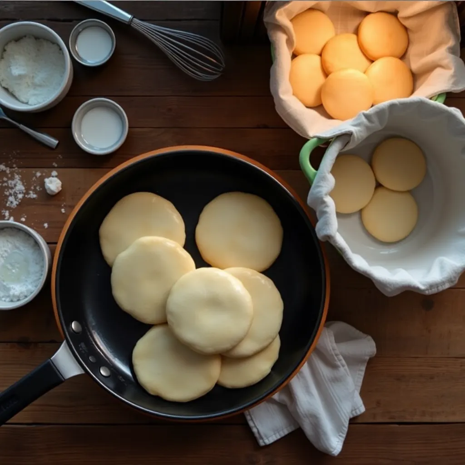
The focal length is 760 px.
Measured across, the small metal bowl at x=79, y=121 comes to 62 mm.
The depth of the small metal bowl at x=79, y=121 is 827 mm.
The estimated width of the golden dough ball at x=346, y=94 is 54 mm.
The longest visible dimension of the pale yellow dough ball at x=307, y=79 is 58 mm.
